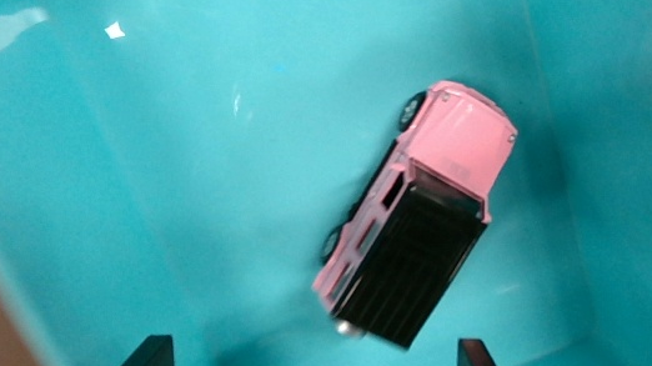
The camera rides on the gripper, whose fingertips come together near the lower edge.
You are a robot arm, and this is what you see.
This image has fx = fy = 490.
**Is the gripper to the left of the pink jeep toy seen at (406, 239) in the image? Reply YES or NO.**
YES

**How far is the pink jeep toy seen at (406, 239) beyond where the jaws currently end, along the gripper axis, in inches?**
2 in.

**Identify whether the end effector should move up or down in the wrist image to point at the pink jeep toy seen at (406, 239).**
Nudge it up.

